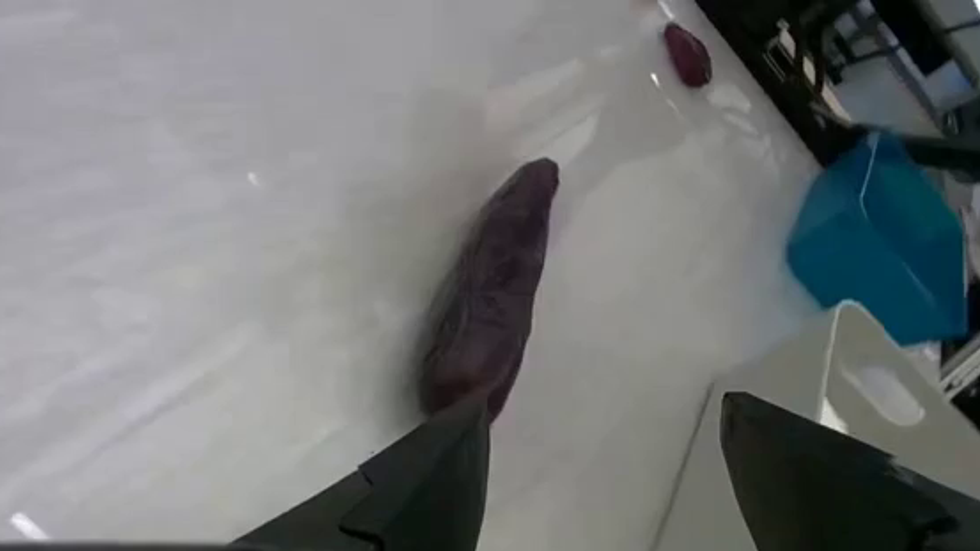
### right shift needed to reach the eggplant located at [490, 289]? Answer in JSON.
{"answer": false}

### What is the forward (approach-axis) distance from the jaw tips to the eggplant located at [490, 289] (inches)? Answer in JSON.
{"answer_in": 4.2}

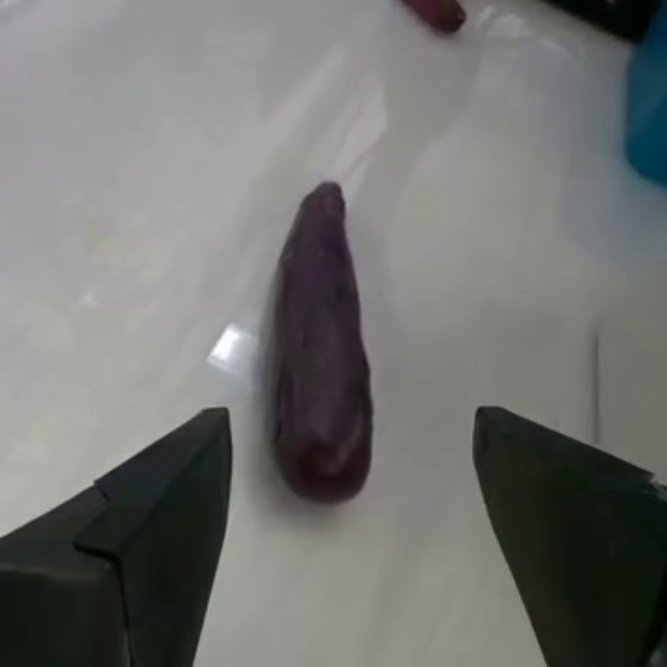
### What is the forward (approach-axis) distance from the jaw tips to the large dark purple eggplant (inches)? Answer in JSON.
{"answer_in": 3.9}

